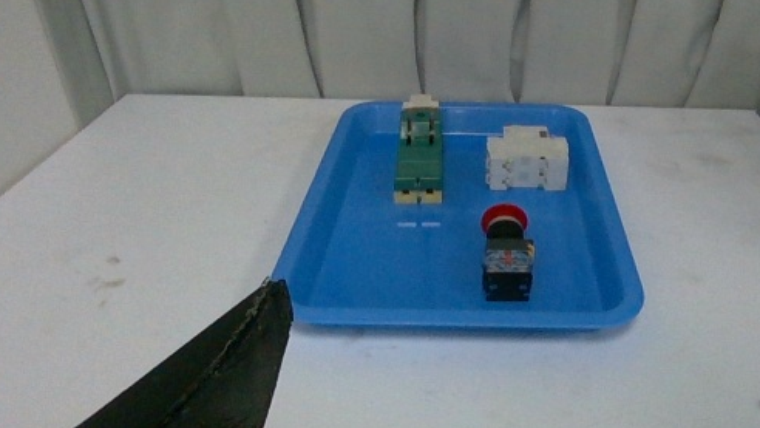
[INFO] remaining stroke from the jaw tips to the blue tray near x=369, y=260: 31.3 cm.
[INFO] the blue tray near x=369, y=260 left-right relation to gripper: Left.
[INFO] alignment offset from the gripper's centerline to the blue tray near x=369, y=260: Left by 9.2 cm / down by 24.9 cm.
